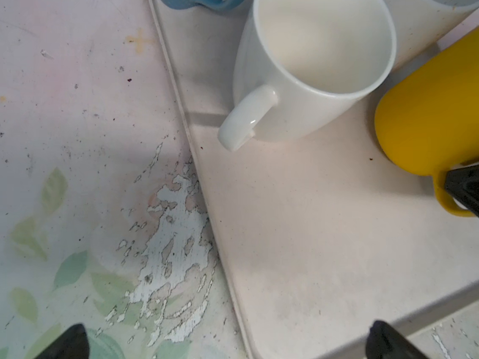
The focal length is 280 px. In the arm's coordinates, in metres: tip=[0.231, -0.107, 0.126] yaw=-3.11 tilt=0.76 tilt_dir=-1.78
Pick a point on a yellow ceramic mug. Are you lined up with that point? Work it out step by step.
Yellow ceramic mug: pixel (447, 113)
Going straight down, the gripper lands at: (193, 282)
Gap right in the picture ≈ 0.156 m
Gap up in the picture ≈ 0.101 m
Picture right, in the arm's axes = (cos(yaw), sin(yaw)) = (cos(-3.11), sin(-3.11)) = (-1.000, -0.032)
Picture up, in the arm's axes = (-sin(yaw), cos(yaw)) = (0.032, -1.000)
Move = gap right × picture right + gap up × picture up = 0.156 × (-1.000, -0.032) + 0.101 × (0.032, -1.000) = (-0.153, -0.106) m
New position = tip + move = (0.231, -0.107) + (-0.153, -0.106) = (0.078, -0.213) m
Length of the move = √((-0.153)² + (-0.106)²) = 0.186 m
Lined up (within 0.02 m)? 0.186 ≥ 0.02, so no
